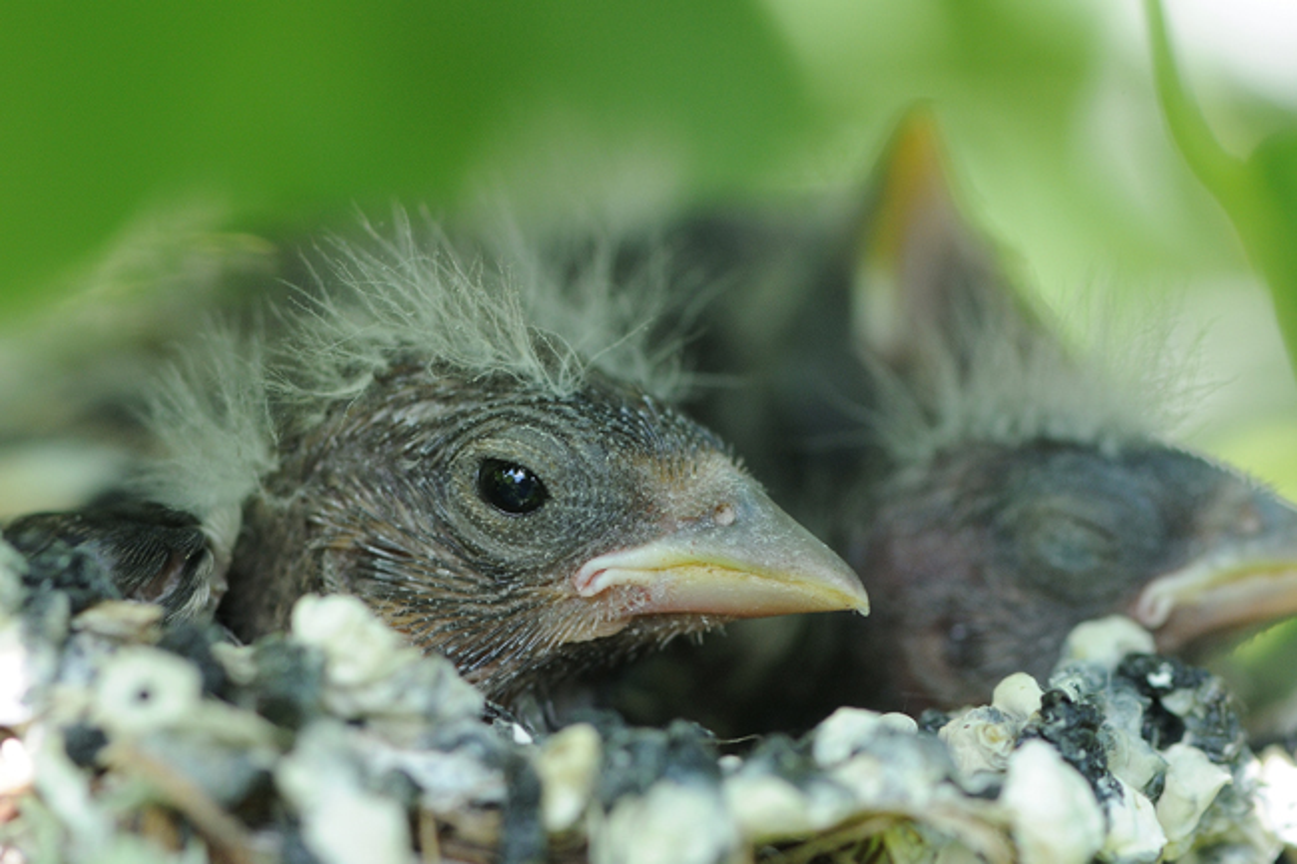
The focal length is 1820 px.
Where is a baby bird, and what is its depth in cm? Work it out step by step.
Position in the image: (455, 477)
Edges: (12, 525), (857, 579)
Size in pixels = √((857 − 12)² + (579 − 525)²) = 847 px
Physical size ≈ 3.3 cm
Distance = focal length × physical size / size in pixels = 1820 × 3.3 / 847 = 7.1 cm
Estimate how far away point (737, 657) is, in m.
0.089
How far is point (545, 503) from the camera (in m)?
0.069
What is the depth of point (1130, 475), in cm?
8.3
